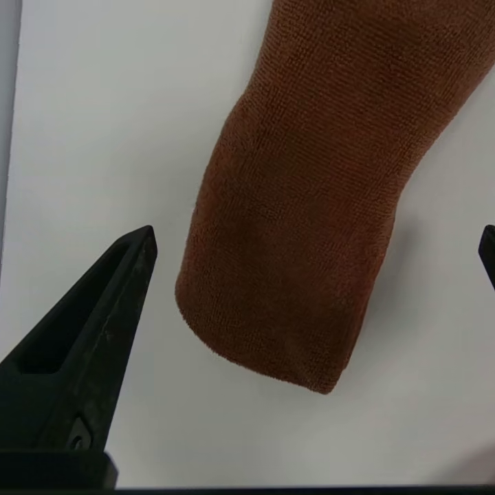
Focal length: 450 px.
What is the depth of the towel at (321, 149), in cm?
14.4
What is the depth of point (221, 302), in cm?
16.7
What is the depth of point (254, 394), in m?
0.248
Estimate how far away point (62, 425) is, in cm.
6.9
